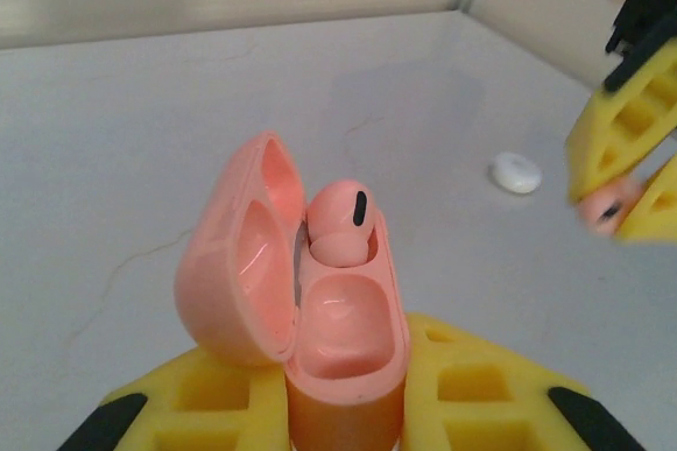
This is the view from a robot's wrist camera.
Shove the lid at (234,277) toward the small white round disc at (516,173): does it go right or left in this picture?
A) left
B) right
B)
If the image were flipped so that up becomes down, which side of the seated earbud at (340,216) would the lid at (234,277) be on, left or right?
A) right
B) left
B)
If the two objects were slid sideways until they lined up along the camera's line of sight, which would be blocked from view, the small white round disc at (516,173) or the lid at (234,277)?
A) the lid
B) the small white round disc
B)
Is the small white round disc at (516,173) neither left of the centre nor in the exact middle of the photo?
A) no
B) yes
B)
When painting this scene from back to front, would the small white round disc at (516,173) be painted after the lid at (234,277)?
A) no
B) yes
A)
